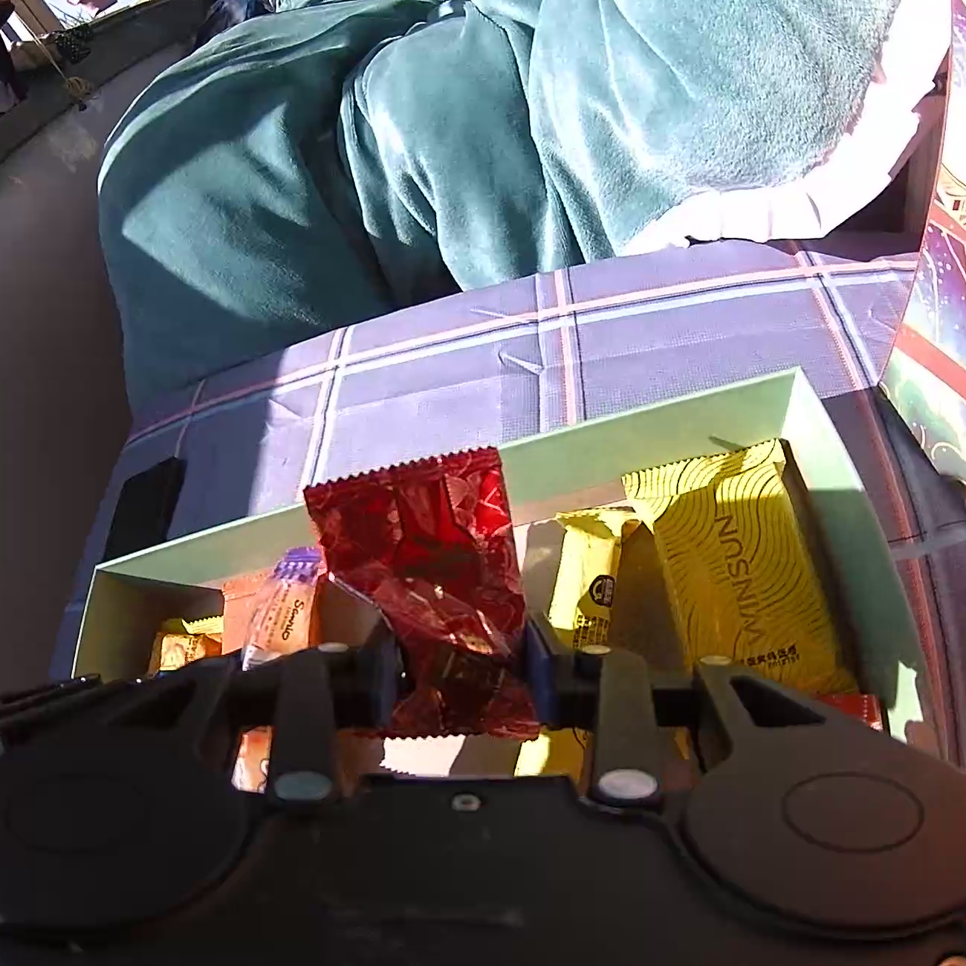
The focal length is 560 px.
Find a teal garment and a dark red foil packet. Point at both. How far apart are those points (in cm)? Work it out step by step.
Teal garment: at (343, 162), depth ≈ 42.5 cm
Dark red foil packet: at (422, 538), depth ≈ 13.3 cm
Gap in the image plane ≈ 31.8 cm
Depth gap = 42.5 − 13.3 = 29.2 cm
Distance = √(gap in the image plane² + depth gap²) = √(31.8² + 29.2²) = 43.2 cm
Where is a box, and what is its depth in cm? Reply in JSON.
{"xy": [574, 467], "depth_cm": 22.1}
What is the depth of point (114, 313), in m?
1.00
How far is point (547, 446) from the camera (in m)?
0.21
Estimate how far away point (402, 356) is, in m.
0.35
